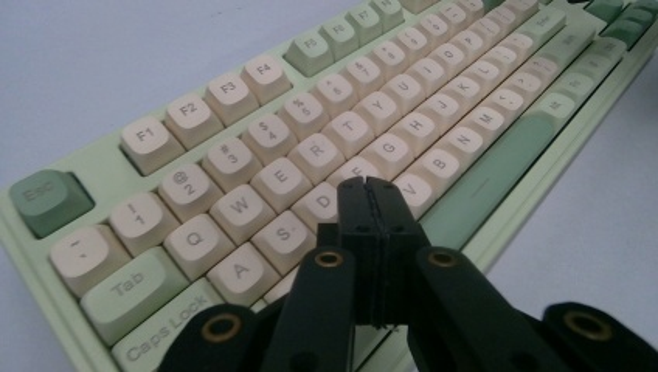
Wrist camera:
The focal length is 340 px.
lens-to-pixel (606, 48) distance (inches): 7
pixel (287, 30) observed depth (inches): 9
3D dist pixel (287, 30) to pixel (174, 273) (inches): 7
pixel (174, 273) distance from viewpoint (inches): 4
closer: pixel (182, 62) or pixel (286, 213): pixel (286, 213)
further back: pixel (72, 223) or pixel (377, 236): pixel (72, 223)
